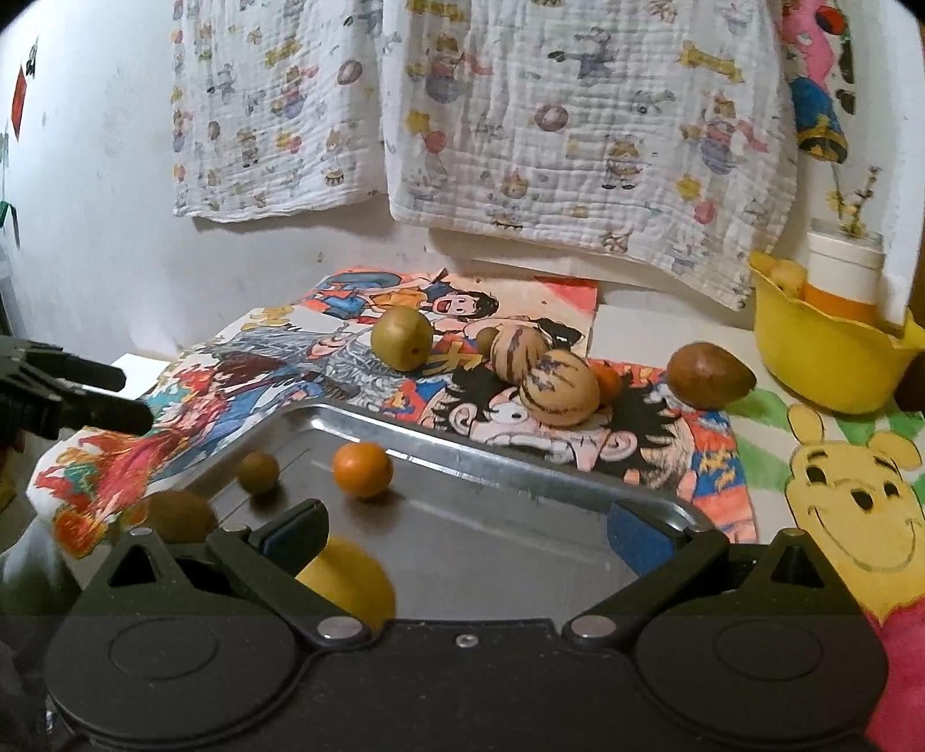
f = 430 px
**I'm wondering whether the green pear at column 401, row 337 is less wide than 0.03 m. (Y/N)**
N

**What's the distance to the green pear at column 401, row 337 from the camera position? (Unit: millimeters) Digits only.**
345

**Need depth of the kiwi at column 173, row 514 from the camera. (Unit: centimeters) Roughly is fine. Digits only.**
17

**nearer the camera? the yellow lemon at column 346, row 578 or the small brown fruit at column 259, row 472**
yellow lemon

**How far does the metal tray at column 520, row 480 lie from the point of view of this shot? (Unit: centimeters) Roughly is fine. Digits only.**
25

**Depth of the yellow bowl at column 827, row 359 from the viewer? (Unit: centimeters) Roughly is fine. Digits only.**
26

